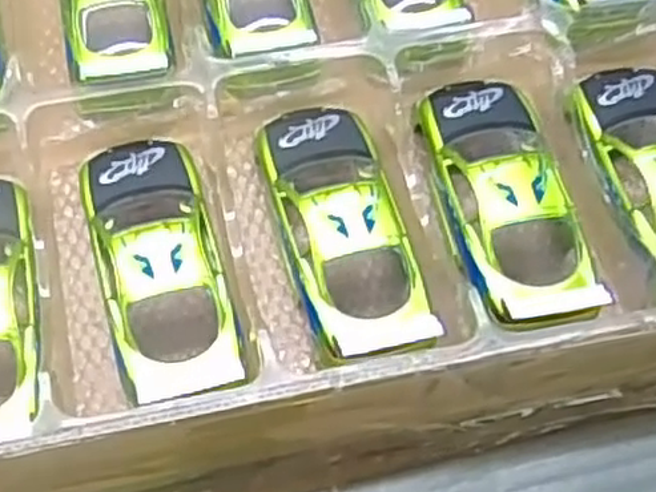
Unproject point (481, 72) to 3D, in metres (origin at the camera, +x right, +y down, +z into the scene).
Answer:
(0.075, -0.086, 0.442)

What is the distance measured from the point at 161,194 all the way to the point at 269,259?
0.056 metres

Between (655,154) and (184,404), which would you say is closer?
(184,404)

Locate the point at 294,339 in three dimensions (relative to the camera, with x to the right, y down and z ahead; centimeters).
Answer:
(-1.5, 4.0, 37.0)

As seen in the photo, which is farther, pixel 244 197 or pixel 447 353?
pixel 244 197

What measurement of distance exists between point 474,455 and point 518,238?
100 millimetres

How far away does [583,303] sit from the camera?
0.353 m

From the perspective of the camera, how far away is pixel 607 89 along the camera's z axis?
41.8cm

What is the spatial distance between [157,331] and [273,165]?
0.289 feet

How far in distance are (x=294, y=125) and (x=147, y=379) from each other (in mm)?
136

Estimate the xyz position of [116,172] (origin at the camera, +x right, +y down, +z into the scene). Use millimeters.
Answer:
(-92, -32, 373)

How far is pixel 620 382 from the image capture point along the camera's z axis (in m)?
0.363

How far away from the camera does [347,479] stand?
35.2 cm

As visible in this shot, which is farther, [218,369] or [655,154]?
[655,154]

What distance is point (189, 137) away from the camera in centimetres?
40.8

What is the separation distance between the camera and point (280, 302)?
14.88 inches

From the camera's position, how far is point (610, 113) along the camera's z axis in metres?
0.408

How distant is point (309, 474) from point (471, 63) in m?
0.221

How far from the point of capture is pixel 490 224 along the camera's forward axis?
368 millimetres

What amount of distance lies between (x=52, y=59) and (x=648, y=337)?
0.304 metres

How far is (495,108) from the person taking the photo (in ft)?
1.331
